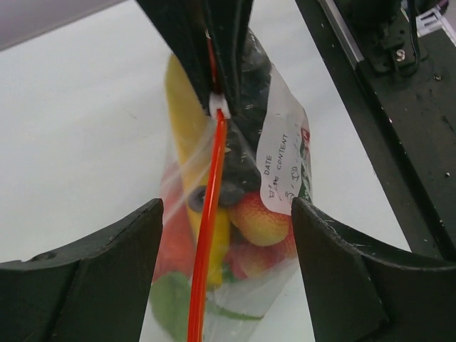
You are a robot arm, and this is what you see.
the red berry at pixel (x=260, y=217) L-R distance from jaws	Right 2.2 centimetres.
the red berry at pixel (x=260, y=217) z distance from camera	18.3 centimetres.
